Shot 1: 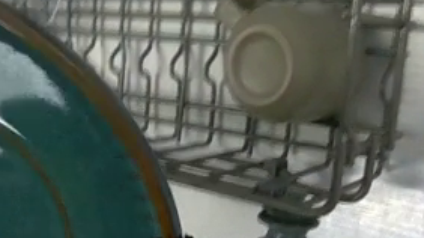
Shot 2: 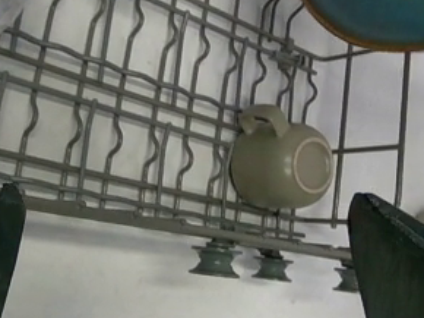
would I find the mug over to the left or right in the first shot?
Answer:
Right.
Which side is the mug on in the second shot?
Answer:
Right.
